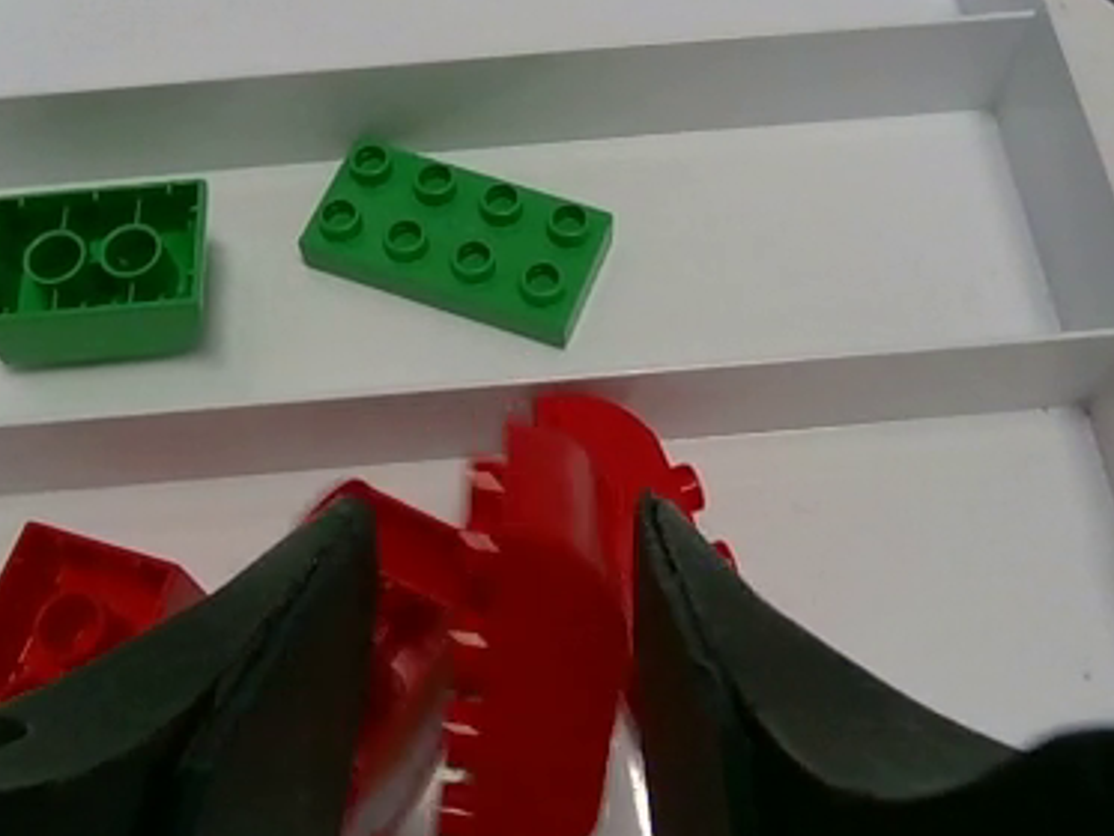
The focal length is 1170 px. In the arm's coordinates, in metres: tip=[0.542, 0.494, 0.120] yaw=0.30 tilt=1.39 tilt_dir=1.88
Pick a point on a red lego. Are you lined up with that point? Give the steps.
Red lego: at (76, 595)
Where the gripper would land if lowered vertically: (511, 608)
Error right in the image ≈ -0.082 m
Error up in the image ≈ 0.013 m
Image right, in the arm's axes = (cos(yaw), sin(yaw)) = (cos(0.30), sin(0.30)) = (0.955, 0.296)
Image up, in the arm's axes = (-sin(yaw), cos(yaw)) = (-0.296, 0.955)
Move = error right × image right + error up × image up = -0.082 × (0.955, 0.296) + 0.013 × (-0.296, 0.955) = (-0.082, -0.012) m
New position = tip + move = (0.542, 0.494) + (-0.082, -0.012) = (0.460, 0.482) m
Length of the move = √((-0.082)² + (-0.012)²) = 0.083 m
Lined up (within 0.02 m)? 0.083 ≥ 0.02, so no
